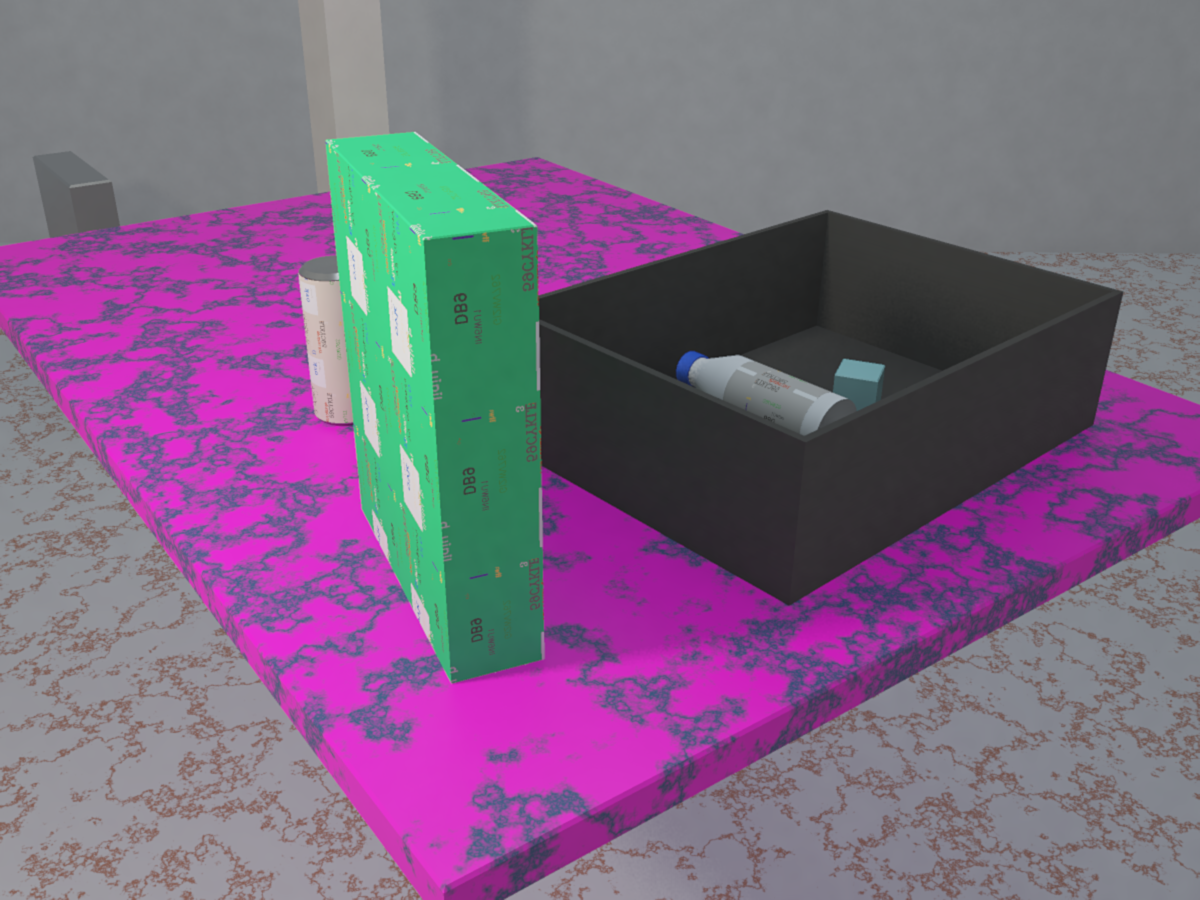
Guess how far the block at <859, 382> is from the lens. Its depth is about 99.7 centimetres.
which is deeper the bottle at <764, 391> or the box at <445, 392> I think the bottle.
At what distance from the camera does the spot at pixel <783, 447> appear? About 73.1 centimetres from the camera.
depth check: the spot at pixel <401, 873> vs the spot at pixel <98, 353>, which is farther Probably the spot at pixel <401, 873>.
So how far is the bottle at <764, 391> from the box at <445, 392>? Around 39.8 centimetres.
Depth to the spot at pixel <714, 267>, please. It's roughly 105.7 centimetres from the lens.
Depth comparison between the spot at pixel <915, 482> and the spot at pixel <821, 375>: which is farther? The spot at pixel <821, 375> lies farther out.
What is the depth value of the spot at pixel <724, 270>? It's roughly 106.8 centimetres from the lens.
